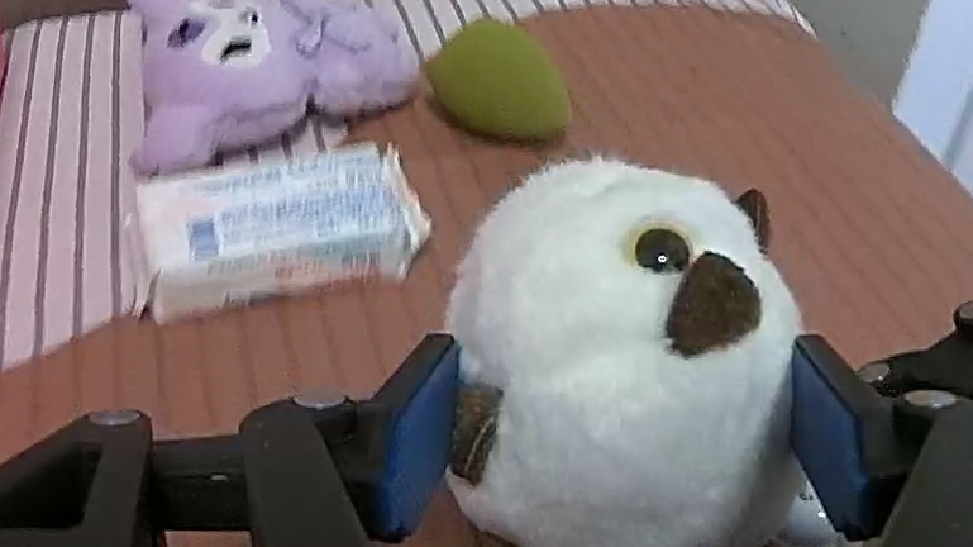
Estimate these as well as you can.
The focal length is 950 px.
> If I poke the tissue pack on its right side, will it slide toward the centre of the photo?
No
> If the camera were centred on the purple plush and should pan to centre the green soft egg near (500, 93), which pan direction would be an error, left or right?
Left
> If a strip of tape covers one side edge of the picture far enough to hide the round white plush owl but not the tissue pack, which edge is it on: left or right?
Right
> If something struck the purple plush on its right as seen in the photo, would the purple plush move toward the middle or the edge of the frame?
The edge
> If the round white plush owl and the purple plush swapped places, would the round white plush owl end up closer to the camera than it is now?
No
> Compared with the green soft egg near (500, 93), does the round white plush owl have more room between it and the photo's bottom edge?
No
